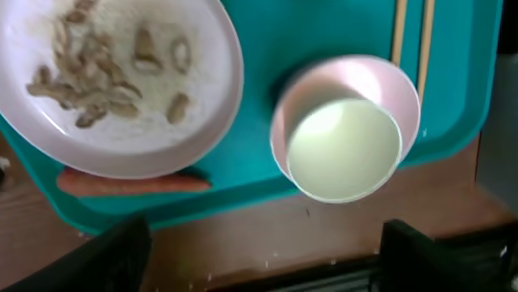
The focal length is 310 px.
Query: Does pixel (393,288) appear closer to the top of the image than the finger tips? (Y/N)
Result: N
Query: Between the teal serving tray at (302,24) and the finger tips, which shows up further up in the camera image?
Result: the teal serving tray at (302,24)
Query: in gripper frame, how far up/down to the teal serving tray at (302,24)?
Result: up by 3.1 cm
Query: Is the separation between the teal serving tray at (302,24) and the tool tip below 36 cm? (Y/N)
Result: Y
